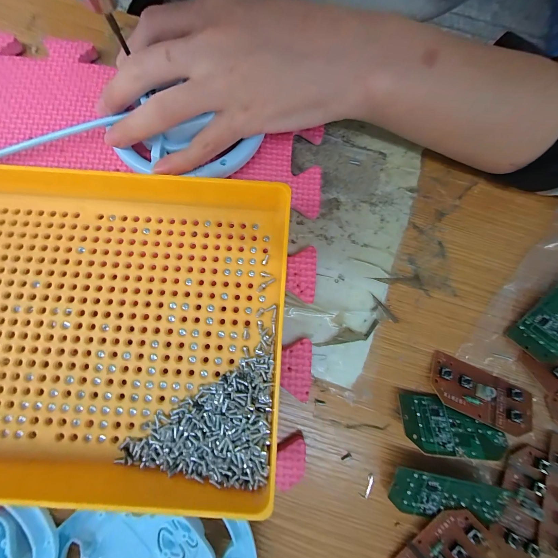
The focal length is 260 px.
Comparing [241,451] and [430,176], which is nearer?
[241,451]

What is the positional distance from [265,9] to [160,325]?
17.3 cm

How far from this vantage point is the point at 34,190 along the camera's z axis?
0.158 meters

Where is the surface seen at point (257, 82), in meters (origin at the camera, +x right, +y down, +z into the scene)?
(-0.011, -0.103, 0.137)

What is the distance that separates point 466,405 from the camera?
0.497 ft

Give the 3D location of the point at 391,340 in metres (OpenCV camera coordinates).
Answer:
(0.071, 0.039, 0.166)

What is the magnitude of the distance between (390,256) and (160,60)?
0.559 ft

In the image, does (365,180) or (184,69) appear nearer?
(184,69)

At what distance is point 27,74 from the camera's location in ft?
0.605

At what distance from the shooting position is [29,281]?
0.149m

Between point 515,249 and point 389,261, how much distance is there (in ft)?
0.286

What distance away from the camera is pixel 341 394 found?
6.29 inches

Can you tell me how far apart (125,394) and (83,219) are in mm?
103

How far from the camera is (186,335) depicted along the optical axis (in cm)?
14.6

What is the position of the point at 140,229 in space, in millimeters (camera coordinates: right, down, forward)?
(-81, -29, 155)

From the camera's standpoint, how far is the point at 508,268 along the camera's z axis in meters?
0.173

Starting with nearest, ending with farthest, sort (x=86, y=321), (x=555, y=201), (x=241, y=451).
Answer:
1. (x=241, y=451)
2. (x=86, y=321)
3. (x=555, y=201)

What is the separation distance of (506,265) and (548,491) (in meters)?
0.130

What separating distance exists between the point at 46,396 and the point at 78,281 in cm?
6.2

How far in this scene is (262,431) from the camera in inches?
4.96

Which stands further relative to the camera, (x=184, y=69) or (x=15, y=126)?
(x=15, y=126)

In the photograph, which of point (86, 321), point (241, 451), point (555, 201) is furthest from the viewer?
point (555, 201)

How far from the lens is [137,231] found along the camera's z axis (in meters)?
0.155
